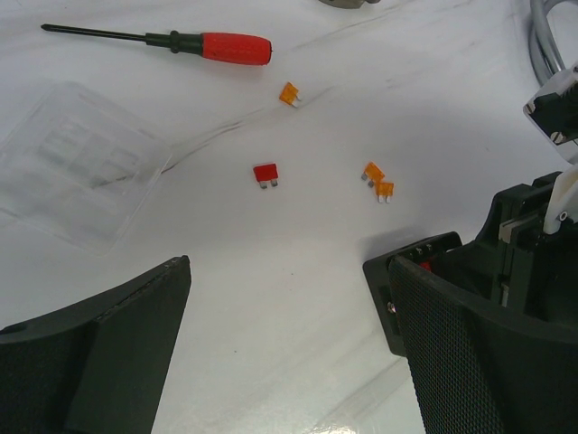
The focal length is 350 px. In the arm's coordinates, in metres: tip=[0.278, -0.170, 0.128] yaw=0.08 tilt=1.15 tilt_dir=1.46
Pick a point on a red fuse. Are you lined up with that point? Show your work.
Red fuse: at (265, 174)
Where the gripper would land if it went straight down: (215, 279)
Offset right in the image ≈ 0.037 m
Offset up in the image ≈ 0.084 m
Image right, in the arm's axes = (cos(yaw), sin(yaw)) = (cos(0.08), sin(0.08)) = (0.997, 0.080)
Image up, in the arm's axes = (-sin(yaw), cos(yaw)) = (-0.080, 0.997)
Move = offset right * image right + offset up * image up = 0.037 * (0.997, 0.080) + 0.084 * (-0.080, 0.997) = (0.030, 0.087) m
New position = tip + move = (0.278, -0.170) + (0.030, 0.087) = (0.308, -0.083) m
Length of the move = sqrt(0.030^2 + 0.087^2) = 0.092 m
Lined up (within 0.02 m)? 0.092 >= 0.02, so no
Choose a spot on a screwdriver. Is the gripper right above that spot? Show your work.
Screwdriver: at (223, 47)
Where the gripper would land if it went straight down: (215, 279)
Offset right in the image ≈ -0.006 m, after correcting for the viewing angle (in raw pixels, the point is right of the landing spot)
Offset up in the image ≈ 0.180 m
Image right, in the arm's axes = (cos(yaw), sin(yaw)) = (cos(0.08), sin(0.08)) = (0.997, 0.080)
Image up, in the arm's axes = (-sin(yaw), cos(yaw)) = (-0.080, 0.997)
Move = offset right * image right + offset up * image up = -0.006 * (0.997, 0.080) + 0.180 * (-0.080, 0.997) = (-0.020, 0.179) m
New position = tip + move = (0.278, -0.170) + (-0.020, 0.179) = (0.258, 0.009) m
Length of the move = sqrt((-0.020)^2 + 0.179^2) = 0.180 m
Lined up (within 0.02 m)? 0.180 >= 0.02, so no
